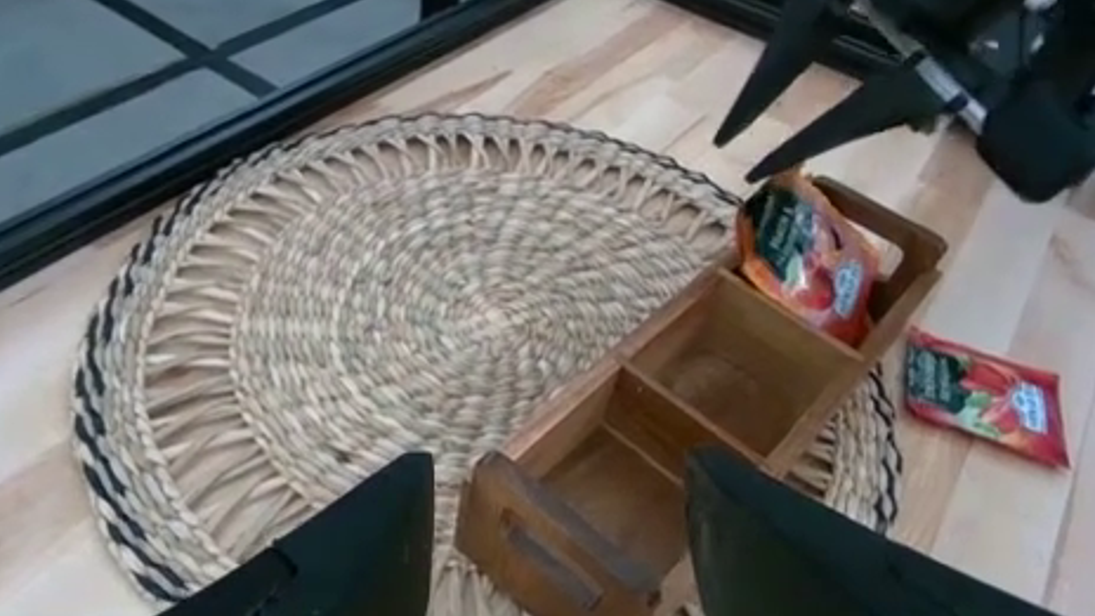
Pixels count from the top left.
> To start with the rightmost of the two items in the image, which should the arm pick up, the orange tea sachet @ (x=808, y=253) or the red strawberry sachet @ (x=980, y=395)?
the red strawberry sachet
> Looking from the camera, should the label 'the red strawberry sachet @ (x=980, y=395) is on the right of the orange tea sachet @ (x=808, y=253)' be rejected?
no
